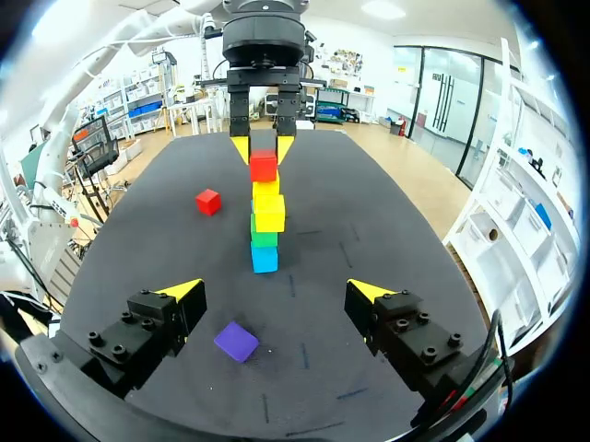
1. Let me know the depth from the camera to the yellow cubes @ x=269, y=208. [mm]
roughly 199 millimetres
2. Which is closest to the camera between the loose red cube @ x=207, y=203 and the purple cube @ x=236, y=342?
the purple cube
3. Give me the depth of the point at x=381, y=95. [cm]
roughly 370.7 centimetres
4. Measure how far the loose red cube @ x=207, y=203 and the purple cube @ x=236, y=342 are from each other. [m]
roughly 0.221 metres
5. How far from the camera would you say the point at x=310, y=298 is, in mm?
roughly 214 millimetres
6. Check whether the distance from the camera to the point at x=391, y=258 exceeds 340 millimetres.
no
